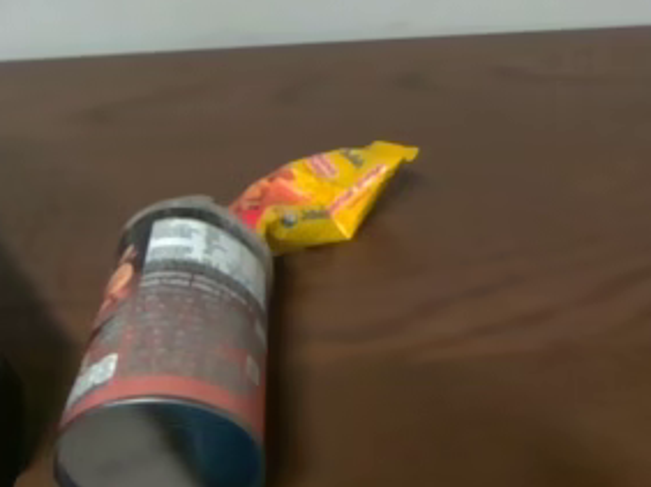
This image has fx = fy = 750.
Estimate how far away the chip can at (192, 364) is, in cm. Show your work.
Real size ≈ 5.8 cm
Opposite edges: (85, 361), (264, 367)
Size in pixels = sqrt((264 - 85)^2 + (367 - 361)^2) = 179 px
Depth = focal length * real size / size in pixels = 750 * 5.8 / 179 = 24.3 cm
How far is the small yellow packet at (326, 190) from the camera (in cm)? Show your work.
Real size ≈ 4.9 cm
Opposite edges: (317, 154), (339, 241)
Size in pixels = sqrt((339 - 317)^2 + (241 - 154)^2) = 90 px
Depth = focal length * real size / size in pixels = 750 * 4.9 / 90 = 40.8 cm
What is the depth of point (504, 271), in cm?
36.9
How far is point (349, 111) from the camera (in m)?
0.508
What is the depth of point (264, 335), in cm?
27.7
